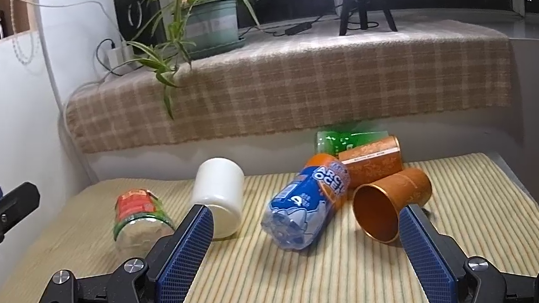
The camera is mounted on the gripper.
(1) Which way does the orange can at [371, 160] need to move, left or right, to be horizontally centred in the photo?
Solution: left
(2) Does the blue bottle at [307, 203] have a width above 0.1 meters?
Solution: no
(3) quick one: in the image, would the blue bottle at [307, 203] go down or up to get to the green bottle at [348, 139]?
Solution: up
